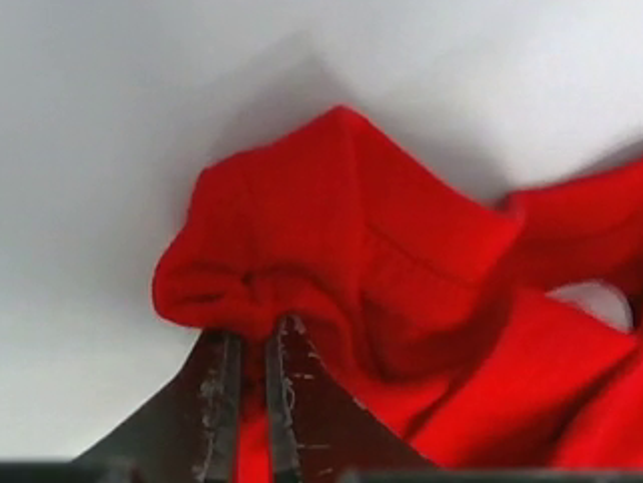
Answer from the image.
Question: Work out how far the spot at pixel (375, 315) is from the camera's viewpoint.
(A) 0.156 metres
(B) 0.067 metres
(C) 0.044 metres
(D) 0.102 metres
Answer: (A)

Question: Which one is deeper in the image, the spot at pixel (177, 345) or the spot at pixel (639, 347)?
(A) the spot at pixel (177, 345)
(B) the spot at pixel (639, 347)
Answer: (B)

Question: How far does the camera sit from the spot at pixel (415, 79)?
(A) 0.274 metres
(B) 0.141 metres
Answer: (B)

